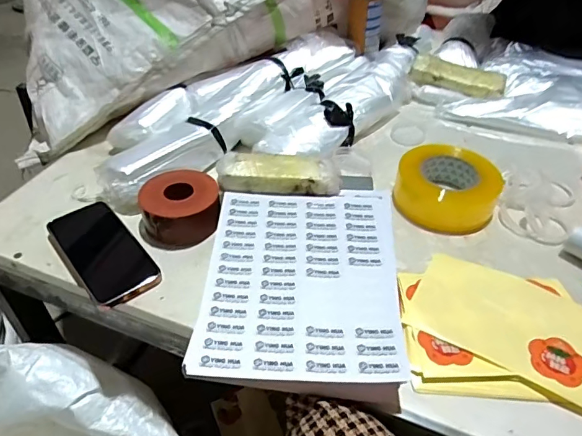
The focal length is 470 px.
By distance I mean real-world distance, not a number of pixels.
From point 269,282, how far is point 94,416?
28.1 centimetres

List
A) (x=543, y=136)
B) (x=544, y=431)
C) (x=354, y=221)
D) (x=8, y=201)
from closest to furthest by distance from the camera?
(x=544, y=431) → (x=354, y=221) → (x=8, y=201) → (x=543, y=136)

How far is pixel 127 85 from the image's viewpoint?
751 mm

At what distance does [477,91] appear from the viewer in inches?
33.38

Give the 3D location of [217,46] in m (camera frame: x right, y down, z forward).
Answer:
(-0.125, -0.293, 0.804)

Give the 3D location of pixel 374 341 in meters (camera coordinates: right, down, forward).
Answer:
(0.080, 0.119, 0.450)

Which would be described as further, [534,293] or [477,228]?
[477,228]

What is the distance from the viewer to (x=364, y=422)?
422 mm

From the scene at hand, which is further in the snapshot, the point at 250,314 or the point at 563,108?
the point at 563,108

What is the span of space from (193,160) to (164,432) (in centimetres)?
36.5

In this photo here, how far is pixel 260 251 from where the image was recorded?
0.537m

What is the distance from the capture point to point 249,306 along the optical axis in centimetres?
47.8

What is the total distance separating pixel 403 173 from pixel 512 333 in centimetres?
25.3

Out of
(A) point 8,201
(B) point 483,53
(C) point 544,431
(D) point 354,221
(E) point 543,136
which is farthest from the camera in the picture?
(B) point 483,53

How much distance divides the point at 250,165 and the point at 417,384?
1.080ft

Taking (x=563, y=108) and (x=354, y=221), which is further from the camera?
(x=563, y=108)

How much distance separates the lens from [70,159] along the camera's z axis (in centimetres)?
71.0

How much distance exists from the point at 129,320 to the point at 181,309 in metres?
0.070

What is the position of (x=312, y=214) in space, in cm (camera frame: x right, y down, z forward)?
(2.7, -0.4, 58.5)

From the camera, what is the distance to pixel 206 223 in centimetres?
57.9

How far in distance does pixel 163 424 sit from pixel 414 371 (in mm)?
330

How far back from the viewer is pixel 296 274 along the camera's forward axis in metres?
0.512

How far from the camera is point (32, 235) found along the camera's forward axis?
1.954 ft
